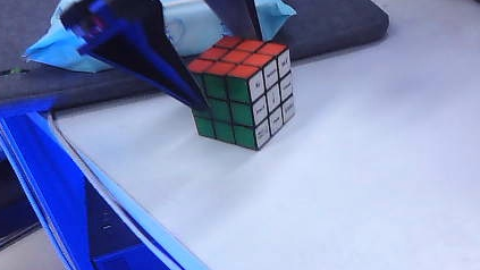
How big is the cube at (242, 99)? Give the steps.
Physical span ≈ 8.3 cm
Edges: (237, 39), (246, 147)
Span in the image = √((246 - 237)² + (147 - 39)²) = 108 px
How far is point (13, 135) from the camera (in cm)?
65.9
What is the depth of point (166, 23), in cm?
44.2
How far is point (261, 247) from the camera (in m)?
0.301
